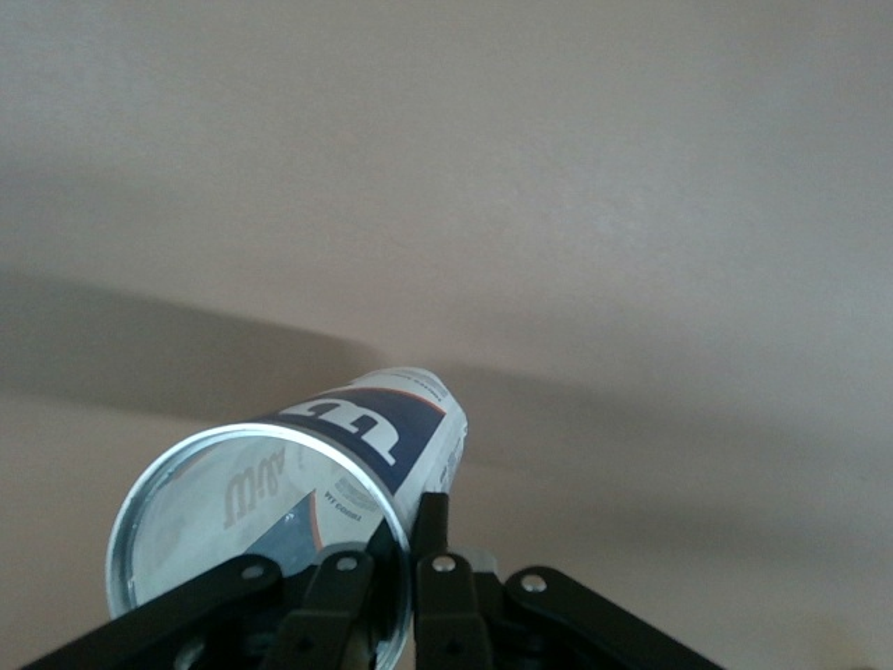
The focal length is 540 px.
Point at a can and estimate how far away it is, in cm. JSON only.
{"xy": [293, 485], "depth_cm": 21.1}
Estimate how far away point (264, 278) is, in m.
0.359
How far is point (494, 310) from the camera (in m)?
0.399
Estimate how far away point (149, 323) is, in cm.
35.1
